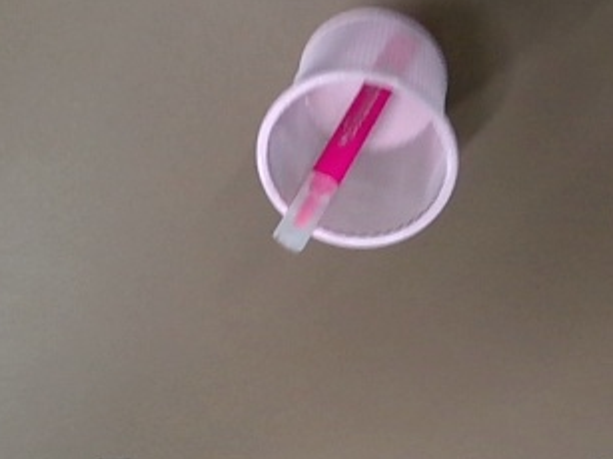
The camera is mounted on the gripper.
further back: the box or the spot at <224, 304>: Can't see any box.
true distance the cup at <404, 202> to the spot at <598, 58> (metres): 0.129
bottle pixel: Not in the image.
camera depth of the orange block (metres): Not visible.
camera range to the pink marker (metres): 0.359
